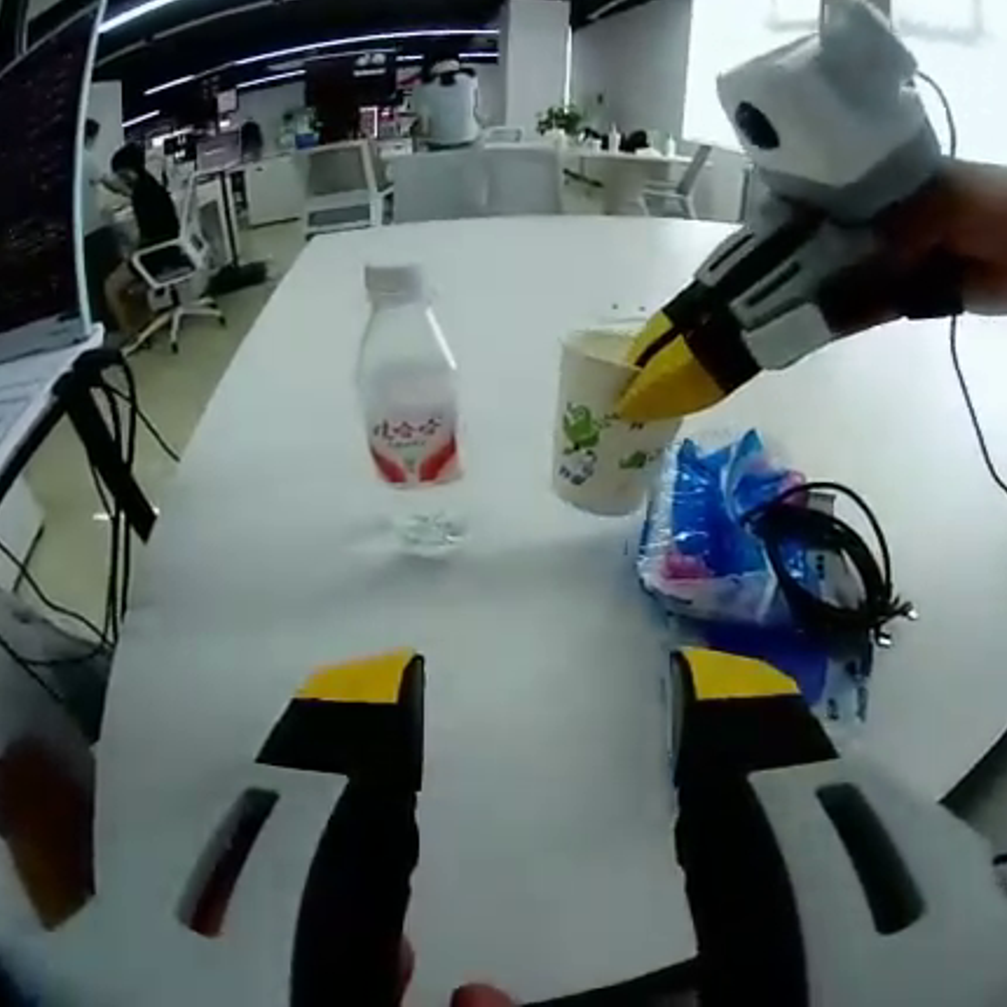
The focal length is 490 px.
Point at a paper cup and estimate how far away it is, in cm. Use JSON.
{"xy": [610, 455], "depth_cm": 23.3}
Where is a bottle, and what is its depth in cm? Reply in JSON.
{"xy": [406, 368], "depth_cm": 21.8}
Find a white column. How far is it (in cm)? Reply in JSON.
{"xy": [530, 24], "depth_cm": 413.6}
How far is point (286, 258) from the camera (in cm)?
321.7
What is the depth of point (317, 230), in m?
2.33
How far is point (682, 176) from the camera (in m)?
2.91
